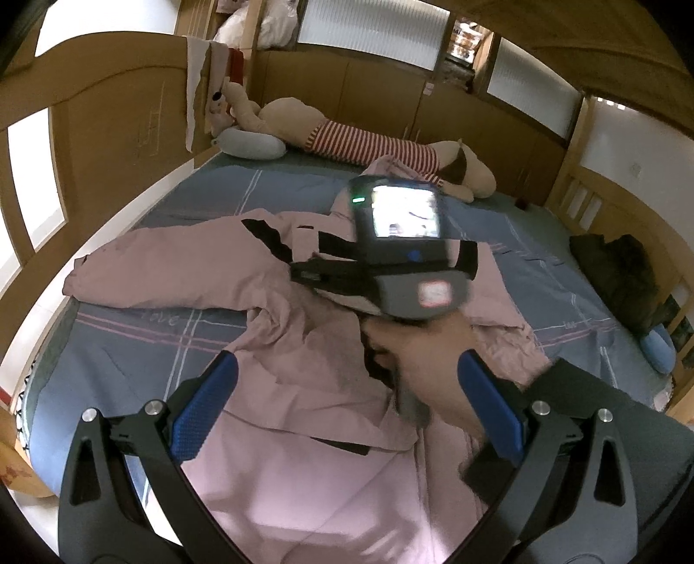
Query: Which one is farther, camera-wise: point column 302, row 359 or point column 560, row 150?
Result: point column 560, row 150
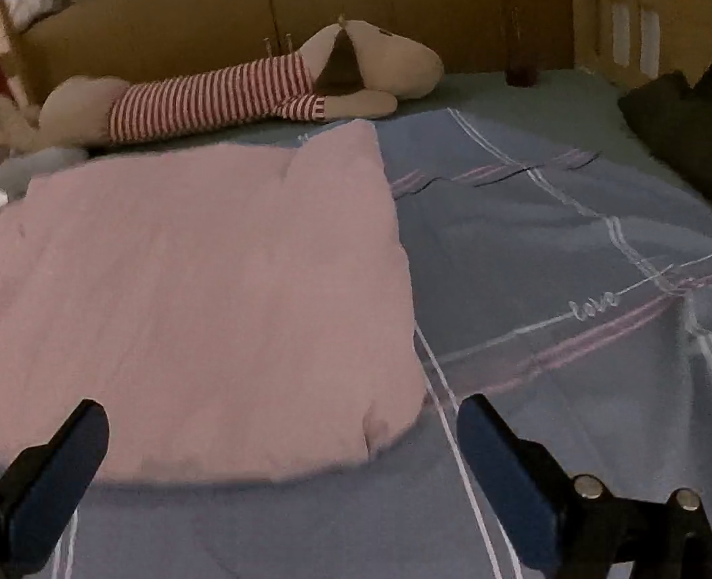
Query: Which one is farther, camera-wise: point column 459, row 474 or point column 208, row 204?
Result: point column 208, row 204
